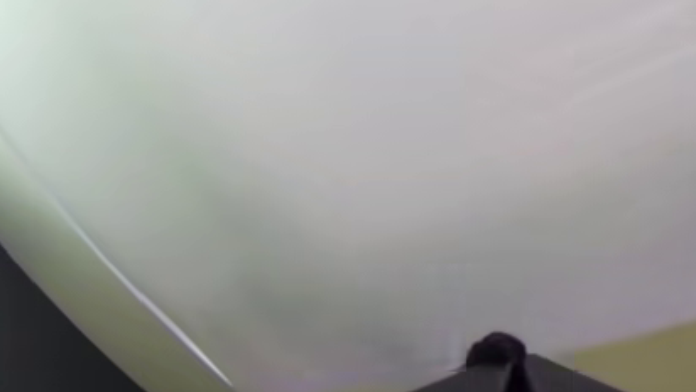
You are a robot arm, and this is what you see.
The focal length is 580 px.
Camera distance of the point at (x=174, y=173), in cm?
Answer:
about 93.6 centimetres
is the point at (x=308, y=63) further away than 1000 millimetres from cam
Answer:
no
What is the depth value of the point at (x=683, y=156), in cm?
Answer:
about 53.6 centimetres
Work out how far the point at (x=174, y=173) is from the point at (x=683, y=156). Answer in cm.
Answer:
about 75.4 centimetres
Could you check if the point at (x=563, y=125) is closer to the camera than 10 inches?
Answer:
no
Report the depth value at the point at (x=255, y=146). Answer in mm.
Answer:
about 814 millimetres
